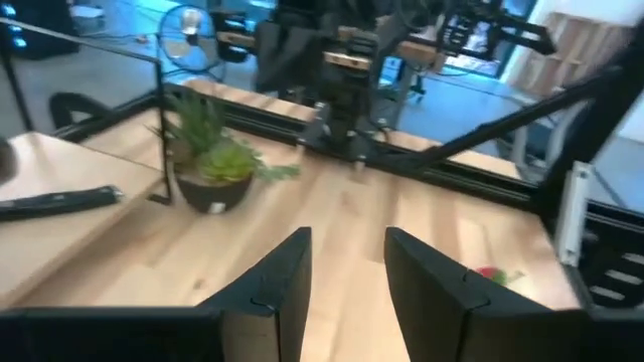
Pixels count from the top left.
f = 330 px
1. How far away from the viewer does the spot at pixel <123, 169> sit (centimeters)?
38.4 cm
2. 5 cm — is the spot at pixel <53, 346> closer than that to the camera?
yep
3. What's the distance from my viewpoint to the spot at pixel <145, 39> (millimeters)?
3349 mm
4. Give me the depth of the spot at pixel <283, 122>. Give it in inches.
24.6 in
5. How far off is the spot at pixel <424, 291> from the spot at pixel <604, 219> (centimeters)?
62.2 cm
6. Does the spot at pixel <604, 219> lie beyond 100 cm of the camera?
nope
